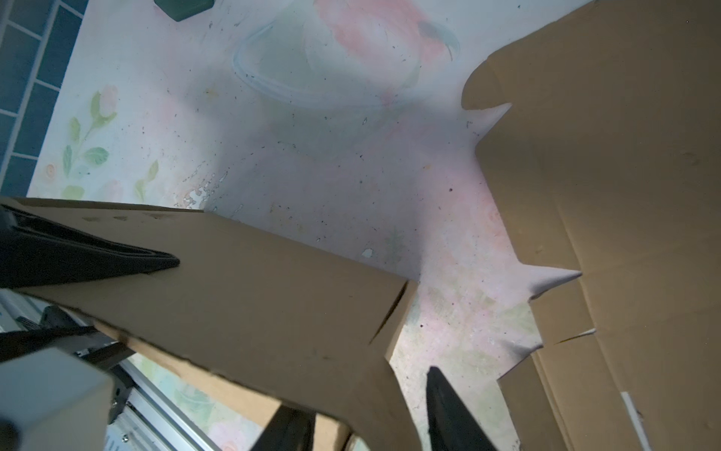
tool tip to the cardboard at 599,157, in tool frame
Head 20.9 cm to the right, 4.5 cm up and 16.7 cm forward.

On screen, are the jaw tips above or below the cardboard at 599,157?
In the photo, the jaw tips are below the cardboard at 599,157.

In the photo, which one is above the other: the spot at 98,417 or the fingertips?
In the photo, the fingertips are above the spot at 98,417.

